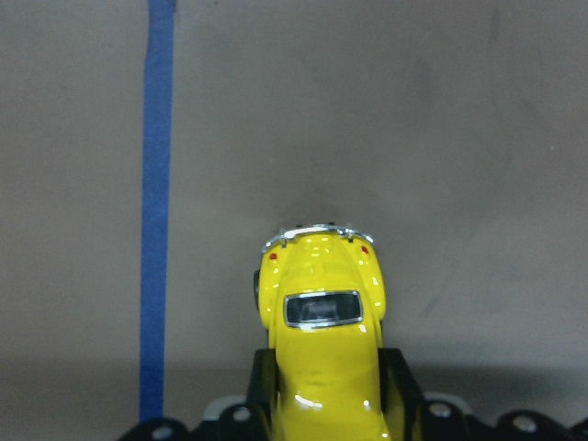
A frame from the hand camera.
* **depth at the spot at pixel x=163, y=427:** 10 centimetres
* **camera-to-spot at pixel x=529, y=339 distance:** 19 centimetres
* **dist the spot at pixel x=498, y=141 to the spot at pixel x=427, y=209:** 4 centimetres
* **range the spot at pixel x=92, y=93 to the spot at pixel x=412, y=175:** 12 centimetres
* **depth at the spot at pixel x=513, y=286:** 18 centimetres
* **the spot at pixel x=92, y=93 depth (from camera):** 16 centimetres
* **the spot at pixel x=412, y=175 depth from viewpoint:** 17 centimetres
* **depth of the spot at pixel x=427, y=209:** 17 centimetres
